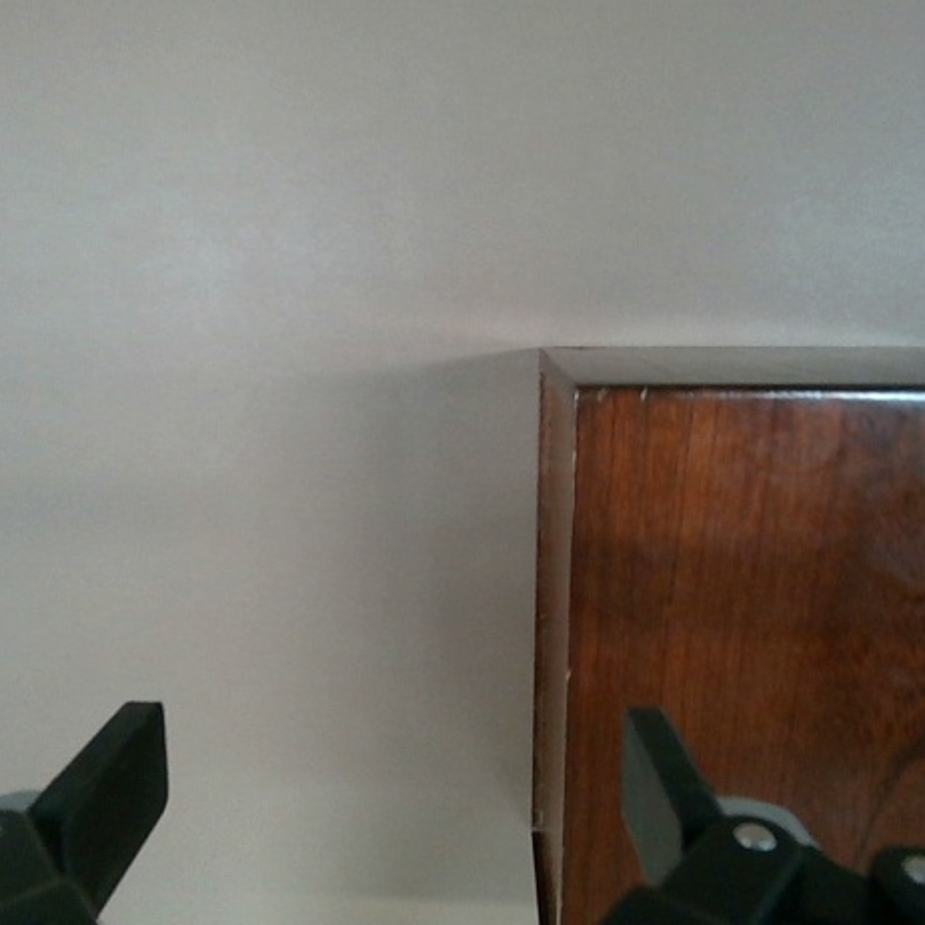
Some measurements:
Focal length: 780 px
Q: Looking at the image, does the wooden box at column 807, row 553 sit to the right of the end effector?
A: Yes
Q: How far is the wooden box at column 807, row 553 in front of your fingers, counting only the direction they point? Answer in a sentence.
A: The fingertips would draw even with the wooden box at column 807, row 553 after a forward move of 5.0 inches.
